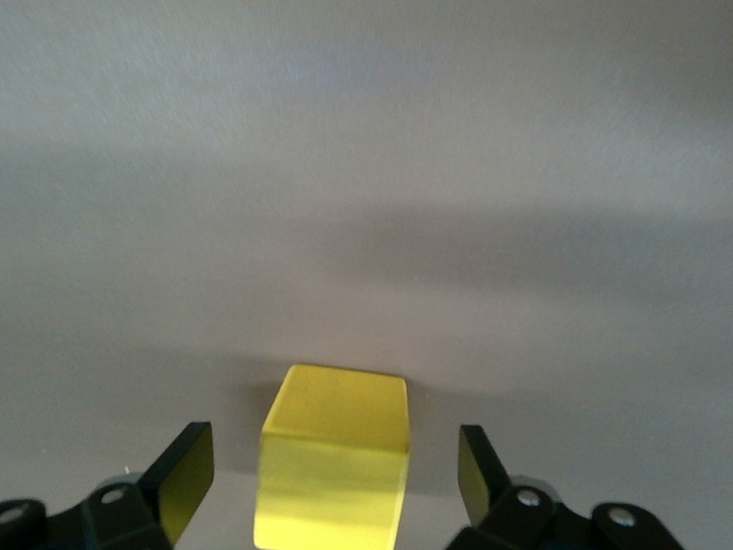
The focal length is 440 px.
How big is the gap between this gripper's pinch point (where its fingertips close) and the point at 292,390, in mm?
25

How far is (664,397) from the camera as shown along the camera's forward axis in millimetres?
185

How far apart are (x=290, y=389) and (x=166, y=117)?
0.367 feet

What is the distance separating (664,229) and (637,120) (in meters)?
0.043

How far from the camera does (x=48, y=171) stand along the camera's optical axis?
6.71 inches

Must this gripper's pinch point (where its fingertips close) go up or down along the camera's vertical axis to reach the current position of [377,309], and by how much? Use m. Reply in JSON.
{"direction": "up", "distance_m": 0.046}

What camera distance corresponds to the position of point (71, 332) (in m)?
0.188

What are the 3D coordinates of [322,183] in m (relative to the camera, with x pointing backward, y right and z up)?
(-0.168, -0.018, 0.035)

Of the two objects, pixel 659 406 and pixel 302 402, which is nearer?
pixel 302 402

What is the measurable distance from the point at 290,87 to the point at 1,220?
129 millimetres

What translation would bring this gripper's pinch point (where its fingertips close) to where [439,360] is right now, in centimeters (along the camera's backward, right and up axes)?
(-2.1, 4.0, 2.5)

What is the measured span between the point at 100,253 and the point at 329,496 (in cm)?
13.0

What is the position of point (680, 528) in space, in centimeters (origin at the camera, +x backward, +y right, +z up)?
(-20.2, 14.3, -11.5)

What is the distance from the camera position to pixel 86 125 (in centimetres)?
16.6

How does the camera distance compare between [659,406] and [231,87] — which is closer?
[231,87]

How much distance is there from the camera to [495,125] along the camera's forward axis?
16.1 centimetres

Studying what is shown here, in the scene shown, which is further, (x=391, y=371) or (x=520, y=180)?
(x=391, y=371)

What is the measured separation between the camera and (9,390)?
0.196 m

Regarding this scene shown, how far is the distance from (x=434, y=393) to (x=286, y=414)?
0.066 meters

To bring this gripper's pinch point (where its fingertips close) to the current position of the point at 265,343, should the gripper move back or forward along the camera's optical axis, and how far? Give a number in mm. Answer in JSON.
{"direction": "forward", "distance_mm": 22}

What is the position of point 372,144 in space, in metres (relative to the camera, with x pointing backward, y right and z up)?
(-0.164, 0.001, 0.049)

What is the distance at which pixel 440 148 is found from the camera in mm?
163

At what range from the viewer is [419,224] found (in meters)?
0.171

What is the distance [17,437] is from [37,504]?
0.130m

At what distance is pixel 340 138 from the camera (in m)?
0.164
